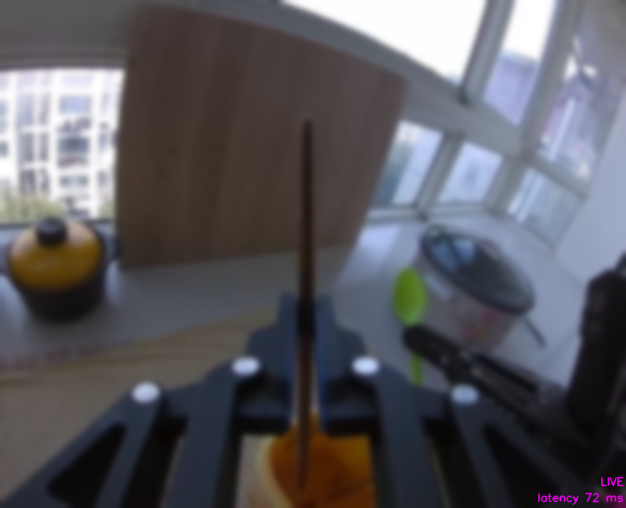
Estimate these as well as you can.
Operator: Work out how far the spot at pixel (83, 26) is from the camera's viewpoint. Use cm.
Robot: around 25.2cm
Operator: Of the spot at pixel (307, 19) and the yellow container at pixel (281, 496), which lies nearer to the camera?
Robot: the yellow container at pixel (281, 496)
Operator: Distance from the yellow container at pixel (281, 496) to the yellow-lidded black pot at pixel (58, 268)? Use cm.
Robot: around 35.5cm
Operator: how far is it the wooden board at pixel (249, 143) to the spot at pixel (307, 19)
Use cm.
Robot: around 26.7cm
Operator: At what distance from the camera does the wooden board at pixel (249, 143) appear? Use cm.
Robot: around 47.9cm
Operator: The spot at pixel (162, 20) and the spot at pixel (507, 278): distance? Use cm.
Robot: around 69.5cm
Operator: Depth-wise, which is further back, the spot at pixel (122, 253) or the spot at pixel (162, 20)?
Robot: the spot at pixel (122, 253)
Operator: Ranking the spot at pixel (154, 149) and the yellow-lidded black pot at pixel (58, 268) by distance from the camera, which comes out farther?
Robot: the spot at pixel (154, 149)
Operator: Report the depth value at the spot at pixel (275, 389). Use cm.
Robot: around 7.6cm
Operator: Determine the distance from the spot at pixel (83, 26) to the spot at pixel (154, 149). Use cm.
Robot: around 21.5cm
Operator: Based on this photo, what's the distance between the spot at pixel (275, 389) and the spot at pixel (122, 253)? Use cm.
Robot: around 48.3cm
